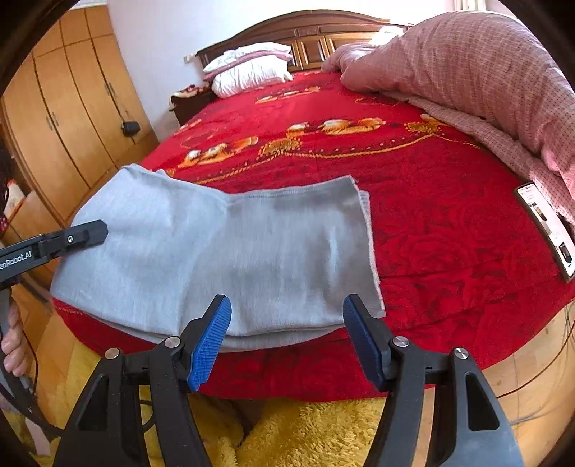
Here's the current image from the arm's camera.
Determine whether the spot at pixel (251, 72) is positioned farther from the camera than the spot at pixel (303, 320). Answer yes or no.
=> yes
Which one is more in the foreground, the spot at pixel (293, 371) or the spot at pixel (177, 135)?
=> the spot at pixel (293, 371)
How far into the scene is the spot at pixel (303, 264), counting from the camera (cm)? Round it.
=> 18 centimeters
